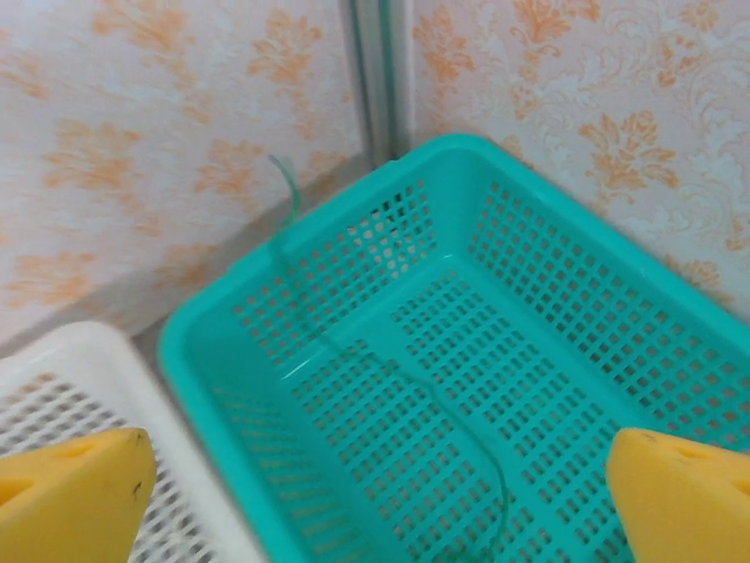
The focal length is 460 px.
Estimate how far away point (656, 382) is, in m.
0.297
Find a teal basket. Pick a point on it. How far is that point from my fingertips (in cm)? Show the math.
Where the fingertips would meet: at (381, 450), depth ≈ 9.3 cm
Teal basket: at (222, 387), depth ≈ 27.8 cm
Ahead = object depth − fingertip depth = 27.8 − 9.3 = 18.5 cm
Right of the fingertips ≈ -9.6 cm
Down from the fingertips ≈ 3.2 cm
Total distance = √(ahead² + right² + down²) = √(18.5² + (-9.6)² + 3.2²) = 21.1 cm
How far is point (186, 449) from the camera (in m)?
0.236
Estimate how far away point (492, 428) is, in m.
0.329
